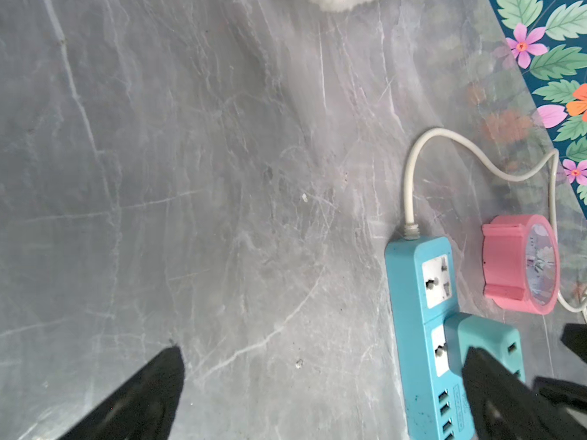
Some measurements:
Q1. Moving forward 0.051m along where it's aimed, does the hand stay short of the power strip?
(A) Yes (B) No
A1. (A)

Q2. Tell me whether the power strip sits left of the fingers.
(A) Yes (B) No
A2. (B)

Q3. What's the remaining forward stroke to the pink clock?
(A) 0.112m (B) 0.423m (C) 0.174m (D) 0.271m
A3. (C)

